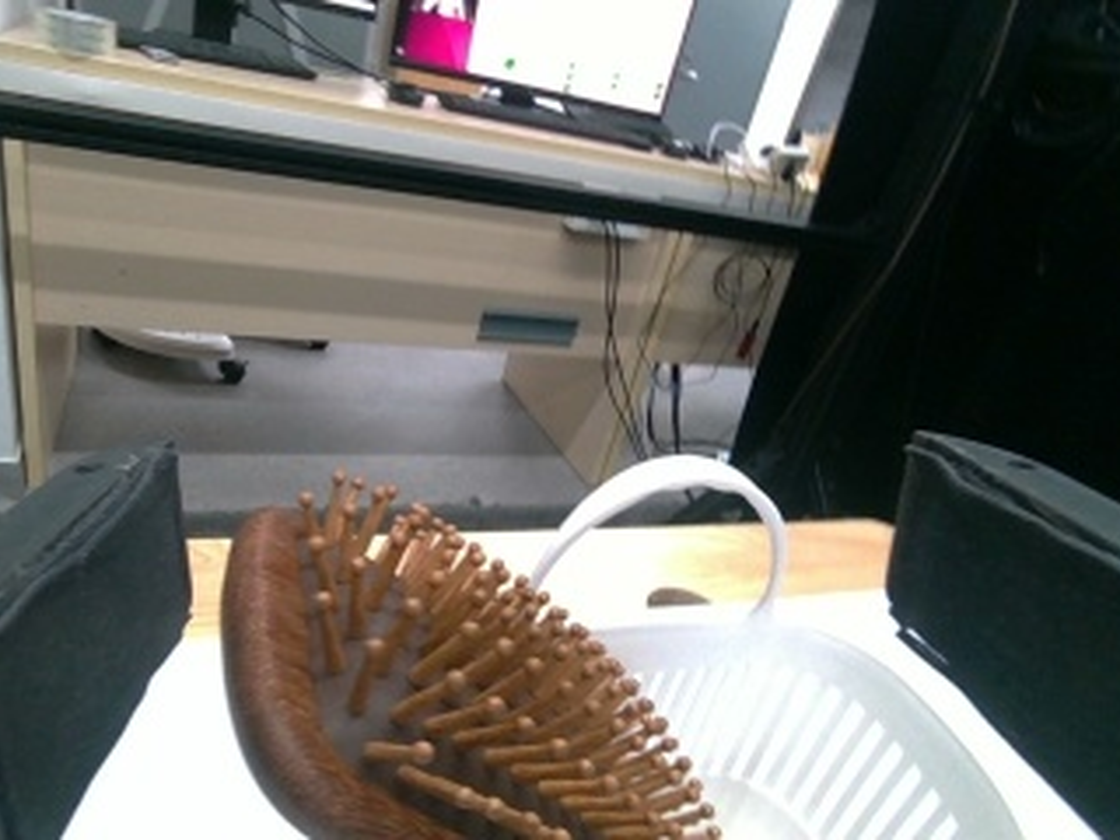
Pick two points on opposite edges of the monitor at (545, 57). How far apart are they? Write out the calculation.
True size ~ 62.9 cm
Endpoints: (390, 57), (677, 57)
Apparent size = 677 - 390 = 287 px
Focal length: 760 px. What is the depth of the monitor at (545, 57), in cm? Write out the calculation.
Distance = focal length * true size / apparent size = 760 * 62.9 / 287 = 166.6 cm
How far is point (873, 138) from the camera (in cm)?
121.2
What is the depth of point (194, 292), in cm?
130.3
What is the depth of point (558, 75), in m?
1.61
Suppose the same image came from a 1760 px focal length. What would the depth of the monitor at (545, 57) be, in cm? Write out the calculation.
Distance = focal length * true size / apparent size = 1760 * 62.9 / 287 = 385.7 cm
